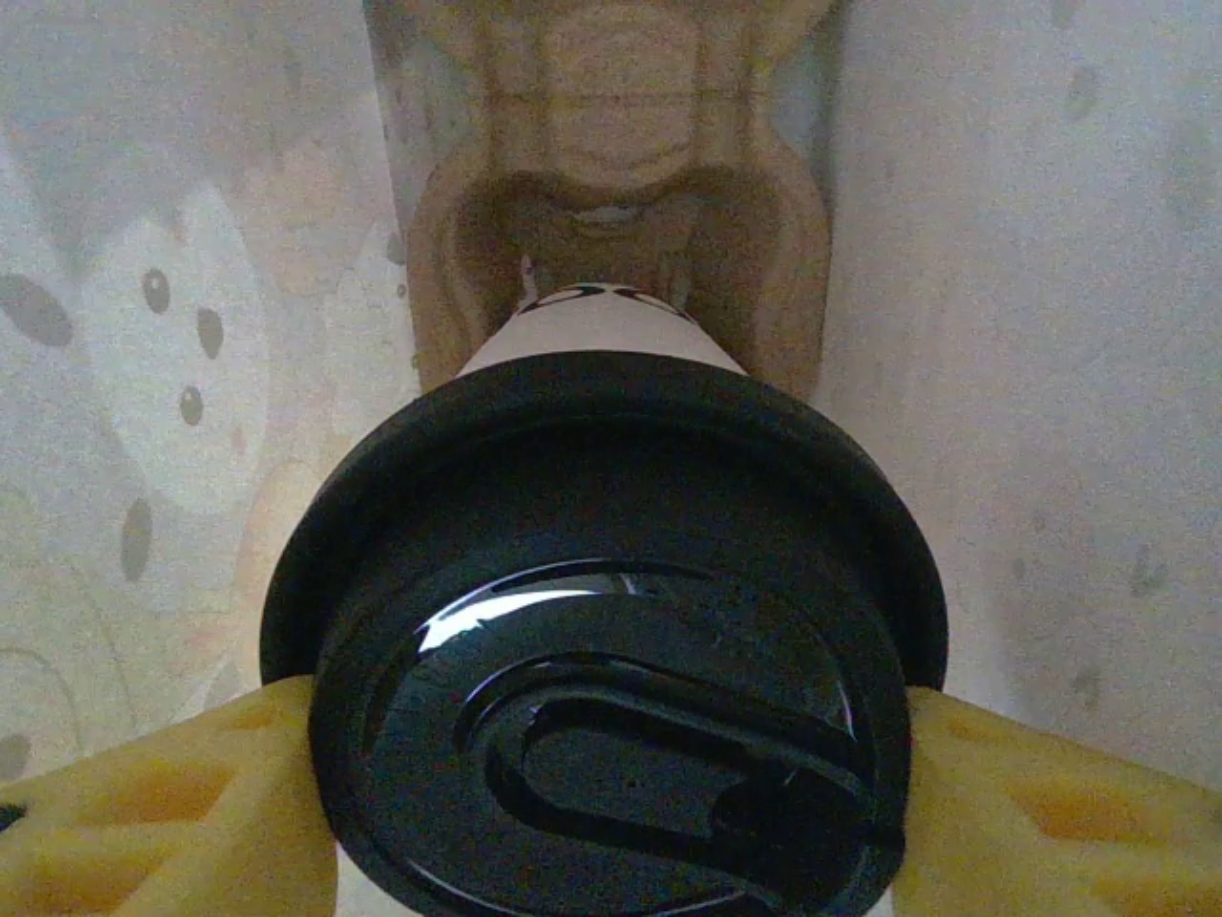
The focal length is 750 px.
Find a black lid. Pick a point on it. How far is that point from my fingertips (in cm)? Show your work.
Where the fingertips would meet: at (618, 727), depth: about 9.4 cm
Black lid: at (617, 602), depth: about 7.4 cm
Ahead = object depth - fingertip depth = 7.4 - 9.4 = -2.0 cm
Right of the fingertips: about 0.0 cm
Down from the fingertips: about -1.9 cm
Total distance = sqrt(ahead^2 + right^2 + down^2) = sqrt((-2.0)^2 + 0.0^2 + (-1.9)^2) = 2.8 cm
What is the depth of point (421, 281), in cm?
23.6
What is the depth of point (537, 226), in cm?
23.3
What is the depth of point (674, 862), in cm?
8.9
